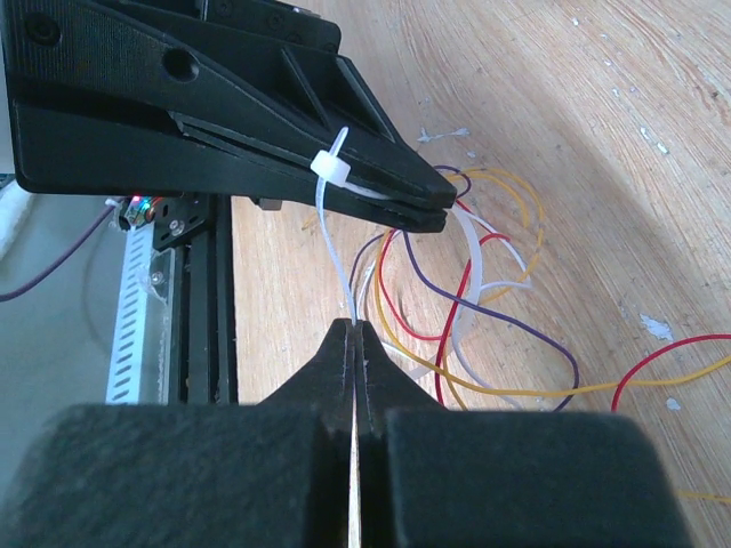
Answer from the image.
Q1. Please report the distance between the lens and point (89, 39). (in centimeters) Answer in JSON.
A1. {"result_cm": 11.5}

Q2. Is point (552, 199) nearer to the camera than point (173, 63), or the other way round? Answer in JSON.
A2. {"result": "point (173, 63)"}

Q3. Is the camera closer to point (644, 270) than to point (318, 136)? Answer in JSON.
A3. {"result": false}

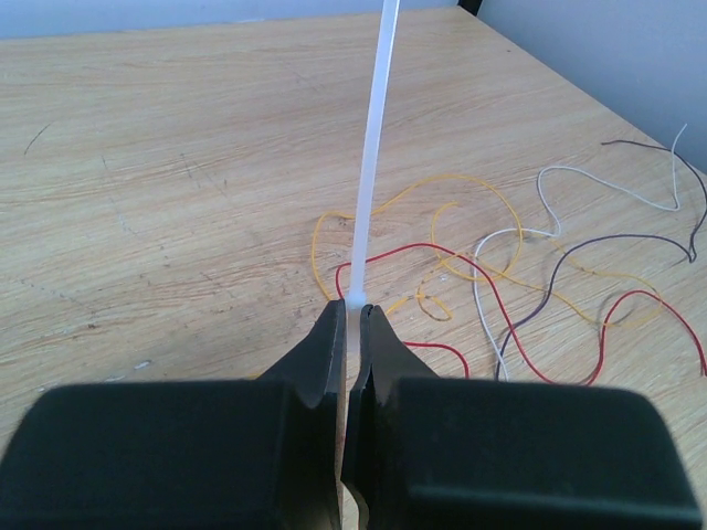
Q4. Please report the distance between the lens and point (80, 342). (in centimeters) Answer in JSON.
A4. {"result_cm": 25.1}

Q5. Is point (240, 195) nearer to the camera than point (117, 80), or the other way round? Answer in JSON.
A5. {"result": "point (240, 195)"}

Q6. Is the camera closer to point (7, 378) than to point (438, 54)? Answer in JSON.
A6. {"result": true}

